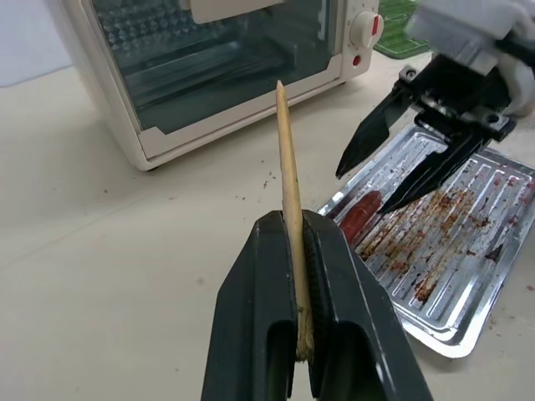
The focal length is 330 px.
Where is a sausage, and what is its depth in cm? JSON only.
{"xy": [369, 205], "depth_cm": 29.1}
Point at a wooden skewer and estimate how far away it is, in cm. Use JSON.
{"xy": [292, 210], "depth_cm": 9.0}
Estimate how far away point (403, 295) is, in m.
0.236
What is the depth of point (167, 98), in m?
0.309
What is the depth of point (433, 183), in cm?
23.1
